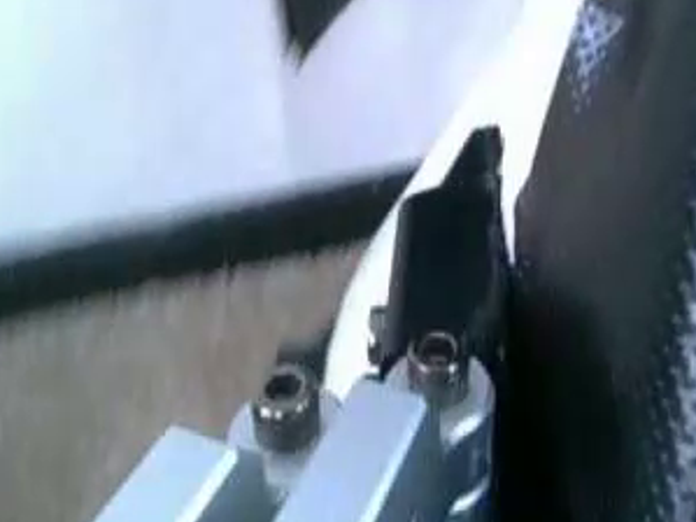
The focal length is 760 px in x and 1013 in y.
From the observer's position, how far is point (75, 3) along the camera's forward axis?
0.372m

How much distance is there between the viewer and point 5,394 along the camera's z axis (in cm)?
50.9

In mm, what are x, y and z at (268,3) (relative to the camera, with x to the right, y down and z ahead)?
(-40, -102, 401)

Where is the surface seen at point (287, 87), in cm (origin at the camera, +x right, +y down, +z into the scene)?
(-3.4, -7.6, 44.6)

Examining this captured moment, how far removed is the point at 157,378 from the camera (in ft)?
1.683

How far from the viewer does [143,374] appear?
0.514 m

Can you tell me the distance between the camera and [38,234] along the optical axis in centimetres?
46.3

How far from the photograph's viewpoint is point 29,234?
460mm

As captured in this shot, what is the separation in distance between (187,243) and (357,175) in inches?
4.47

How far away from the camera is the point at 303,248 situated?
53.8 cm

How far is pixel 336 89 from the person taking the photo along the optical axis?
1.498 feet

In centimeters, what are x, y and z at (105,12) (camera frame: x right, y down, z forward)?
(-11.5, -9.0, 37.9)

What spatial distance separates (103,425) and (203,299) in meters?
0.084

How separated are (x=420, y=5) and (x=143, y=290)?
0.761 ft

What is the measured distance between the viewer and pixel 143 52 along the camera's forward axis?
39.9 centimetres
